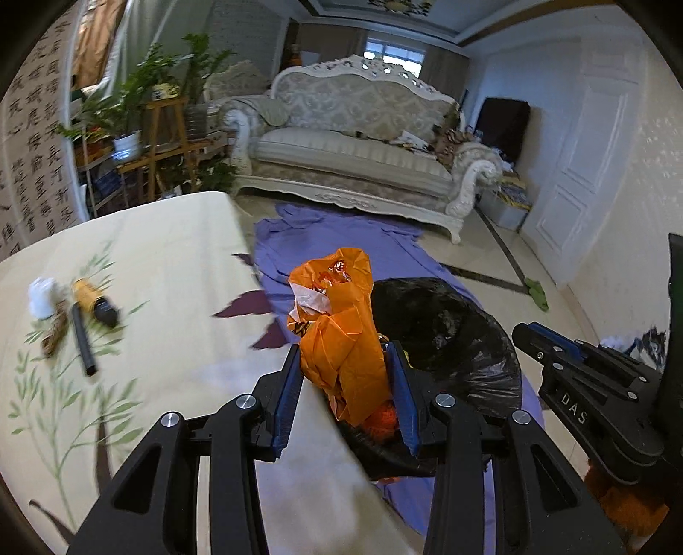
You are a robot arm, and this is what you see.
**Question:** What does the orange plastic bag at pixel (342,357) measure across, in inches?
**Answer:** 1.3

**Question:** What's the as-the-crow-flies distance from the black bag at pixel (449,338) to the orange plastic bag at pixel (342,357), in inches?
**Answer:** 12.7

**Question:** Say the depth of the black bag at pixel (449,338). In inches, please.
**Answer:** 15.0

